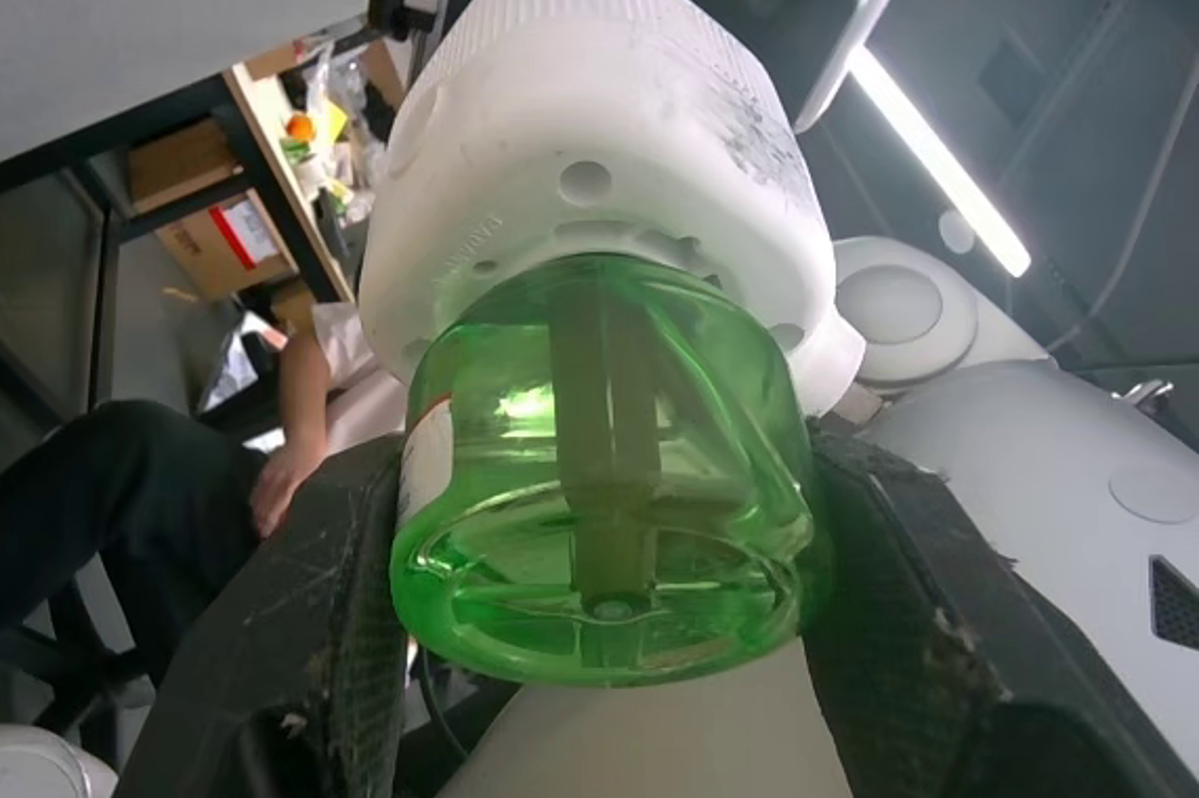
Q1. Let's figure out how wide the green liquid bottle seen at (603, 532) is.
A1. It's about 3.7 centimetres across.

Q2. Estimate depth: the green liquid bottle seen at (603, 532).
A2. The green liquid bottle seen at (603, 532) sits about 7.1 centimetres away.

